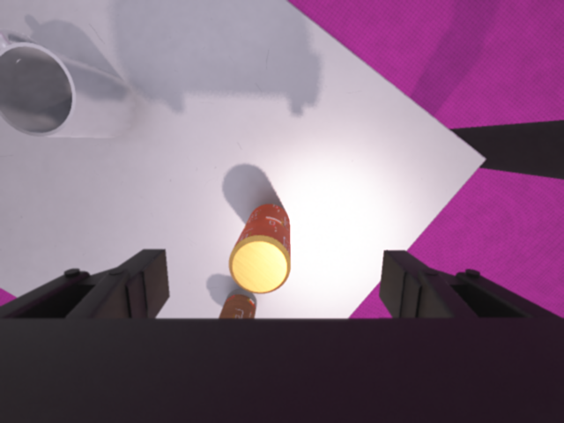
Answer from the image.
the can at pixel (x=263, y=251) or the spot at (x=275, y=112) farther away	the spot at (x=275, y=112)
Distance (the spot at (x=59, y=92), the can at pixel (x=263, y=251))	0.289 metres
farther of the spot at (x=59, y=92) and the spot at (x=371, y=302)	the spot at (x=371, y=302)
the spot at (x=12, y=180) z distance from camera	0.369 metres
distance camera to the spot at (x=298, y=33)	0.323 metres
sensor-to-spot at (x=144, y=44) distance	0.329 metres
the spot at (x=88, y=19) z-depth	0.325 metres
